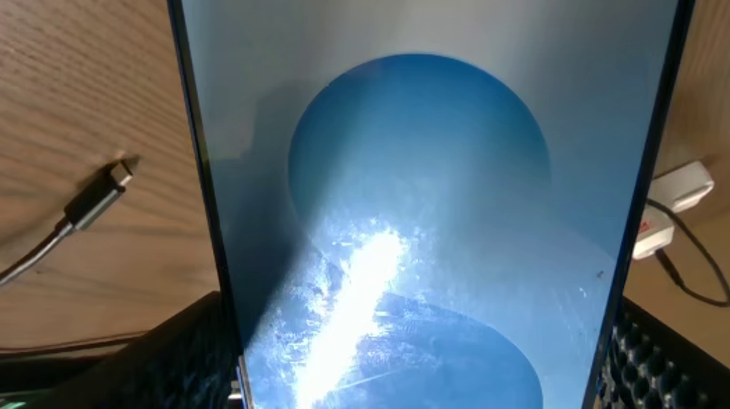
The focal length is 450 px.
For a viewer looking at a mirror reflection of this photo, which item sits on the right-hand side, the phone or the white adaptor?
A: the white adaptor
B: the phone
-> B
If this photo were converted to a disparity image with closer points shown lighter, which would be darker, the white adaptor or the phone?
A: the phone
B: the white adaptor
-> B
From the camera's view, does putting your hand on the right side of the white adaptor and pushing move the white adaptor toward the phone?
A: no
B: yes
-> B
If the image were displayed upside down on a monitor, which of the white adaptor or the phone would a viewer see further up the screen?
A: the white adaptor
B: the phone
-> A
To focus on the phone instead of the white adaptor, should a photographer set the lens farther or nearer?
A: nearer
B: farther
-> A
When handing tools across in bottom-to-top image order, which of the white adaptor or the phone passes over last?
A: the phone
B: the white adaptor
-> A
